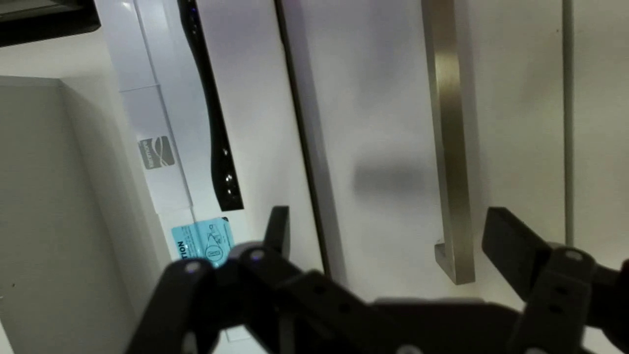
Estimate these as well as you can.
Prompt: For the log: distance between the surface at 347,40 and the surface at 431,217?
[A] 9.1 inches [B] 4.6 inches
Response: B

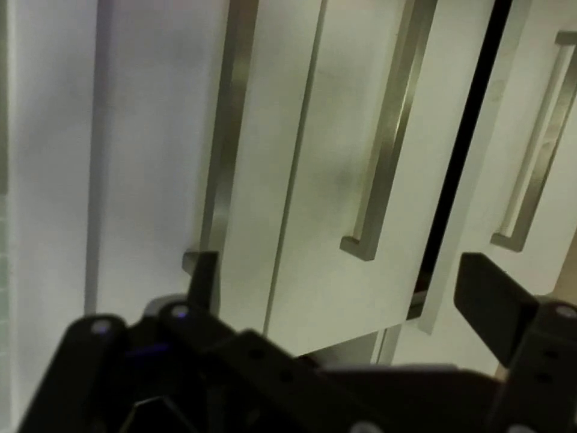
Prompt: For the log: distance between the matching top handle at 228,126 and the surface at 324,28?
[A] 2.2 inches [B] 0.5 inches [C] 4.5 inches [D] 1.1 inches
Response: C

